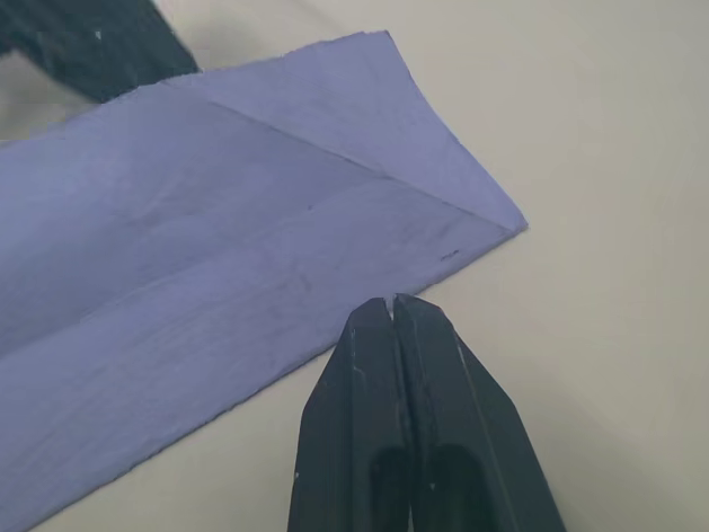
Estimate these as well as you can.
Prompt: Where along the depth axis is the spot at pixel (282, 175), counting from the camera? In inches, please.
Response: The camera is 4.7 inches from the spot at pixel (282, 175).

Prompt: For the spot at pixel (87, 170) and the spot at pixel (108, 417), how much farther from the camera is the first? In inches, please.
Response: Depth difference is 1.1 inches.

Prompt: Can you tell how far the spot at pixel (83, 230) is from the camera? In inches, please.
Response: Depth: 4.3 inches.

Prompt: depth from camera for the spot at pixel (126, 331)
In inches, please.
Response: Roughly 3.9 inches from the viewpoint.

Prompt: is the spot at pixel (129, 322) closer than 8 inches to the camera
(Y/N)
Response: Y

